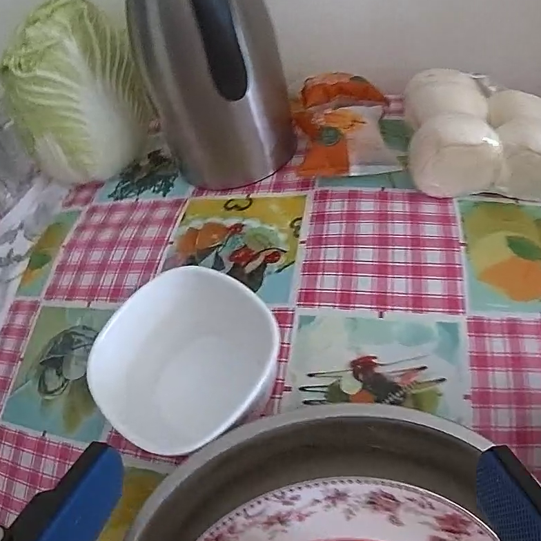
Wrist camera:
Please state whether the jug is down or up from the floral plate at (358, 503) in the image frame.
Up.
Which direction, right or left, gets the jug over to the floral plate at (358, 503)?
Right.
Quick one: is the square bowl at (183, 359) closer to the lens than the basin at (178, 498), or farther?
Farther.
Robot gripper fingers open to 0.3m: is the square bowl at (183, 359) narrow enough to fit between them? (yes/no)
Yes.
